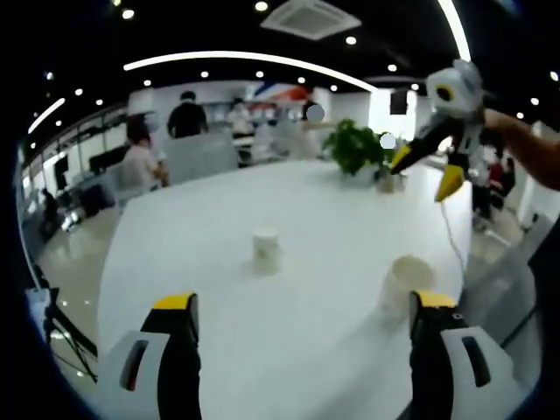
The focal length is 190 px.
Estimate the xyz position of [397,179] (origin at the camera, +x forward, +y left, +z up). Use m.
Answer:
(0.765, -0.458, 0.165)

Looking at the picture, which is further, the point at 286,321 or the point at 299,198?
the point at 299,198

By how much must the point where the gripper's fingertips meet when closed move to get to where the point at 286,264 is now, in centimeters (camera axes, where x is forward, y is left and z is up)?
(25.6, 2.2, -5.2)

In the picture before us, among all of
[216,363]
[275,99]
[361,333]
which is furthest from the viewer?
[275,99]

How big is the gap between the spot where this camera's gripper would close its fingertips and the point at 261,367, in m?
0.173

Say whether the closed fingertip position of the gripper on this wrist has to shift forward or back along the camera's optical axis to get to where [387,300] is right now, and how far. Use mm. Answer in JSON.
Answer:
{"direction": "forward", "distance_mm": 87}

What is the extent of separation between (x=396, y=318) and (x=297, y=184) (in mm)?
710

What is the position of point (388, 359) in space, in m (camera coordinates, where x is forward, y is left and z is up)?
(0.186, -0.131, -0.208)

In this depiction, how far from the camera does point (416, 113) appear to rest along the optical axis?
158.10 inches

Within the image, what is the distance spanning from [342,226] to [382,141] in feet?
1.566

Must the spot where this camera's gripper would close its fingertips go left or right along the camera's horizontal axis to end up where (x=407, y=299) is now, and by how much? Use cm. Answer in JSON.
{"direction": "right", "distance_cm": 13.7}

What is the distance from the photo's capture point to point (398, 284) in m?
0.192

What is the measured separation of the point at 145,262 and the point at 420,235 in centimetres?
76.0

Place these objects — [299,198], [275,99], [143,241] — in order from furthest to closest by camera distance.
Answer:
[275,99] > [299,198] > [143,241]

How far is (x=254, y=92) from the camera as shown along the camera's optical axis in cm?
442.0

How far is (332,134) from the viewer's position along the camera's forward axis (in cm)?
80.4

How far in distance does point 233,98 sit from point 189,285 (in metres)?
5.342

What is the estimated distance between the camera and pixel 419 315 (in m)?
0.071

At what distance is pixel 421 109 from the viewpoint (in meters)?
3.863

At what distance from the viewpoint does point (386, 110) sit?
4.768 m

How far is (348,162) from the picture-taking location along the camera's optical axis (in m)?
0.782

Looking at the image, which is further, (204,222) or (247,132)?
(247,132)

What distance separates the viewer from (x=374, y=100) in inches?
194.08

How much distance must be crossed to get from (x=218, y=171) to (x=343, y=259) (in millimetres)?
968

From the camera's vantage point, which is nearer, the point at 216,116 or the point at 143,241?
the point at 143,241

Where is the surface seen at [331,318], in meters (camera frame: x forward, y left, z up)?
(0.264, -0.053, -0.166)

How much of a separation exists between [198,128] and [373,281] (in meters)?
2.490
